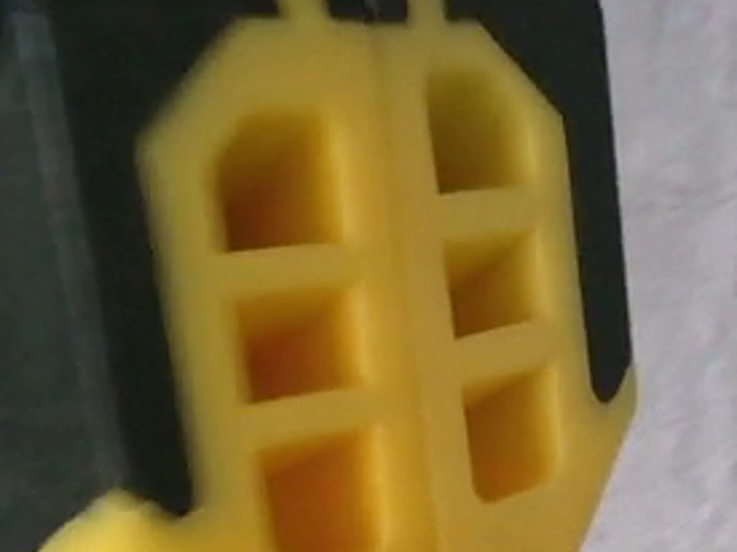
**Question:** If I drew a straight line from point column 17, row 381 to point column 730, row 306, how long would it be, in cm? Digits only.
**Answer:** 30.8

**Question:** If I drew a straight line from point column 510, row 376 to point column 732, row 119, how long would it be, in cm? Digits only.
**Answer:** 33.3

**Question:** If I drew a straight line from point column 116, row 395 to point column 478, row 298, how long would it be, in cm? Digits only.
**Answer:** 3.5

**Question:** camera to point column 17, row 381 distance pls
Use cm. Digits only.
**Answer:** 7.4

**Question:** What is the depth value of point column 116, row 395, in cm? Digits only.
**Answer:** 6.5

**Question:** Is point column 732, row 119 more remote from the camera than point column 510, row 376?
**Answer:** Yes

